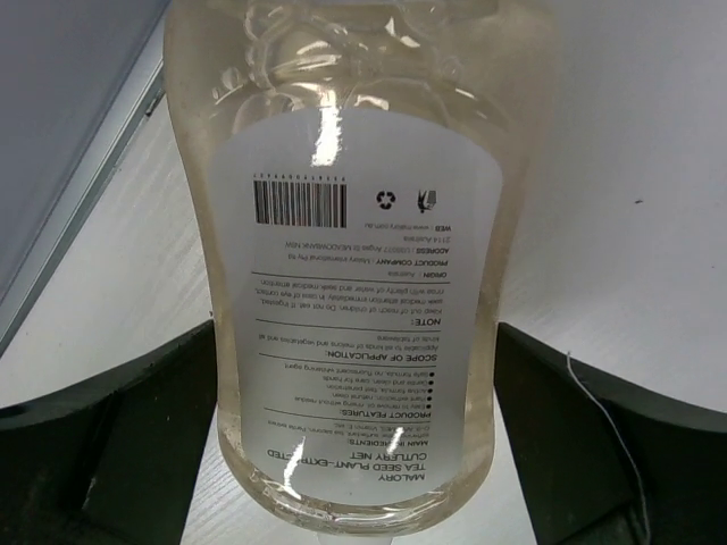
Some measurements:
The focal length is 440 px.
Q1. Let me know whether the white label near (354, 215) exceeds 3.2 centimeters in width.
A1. Yes.

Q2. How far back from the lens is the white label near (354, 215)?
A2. The camera is 9.9 centimeters from the white label near (354, 215).

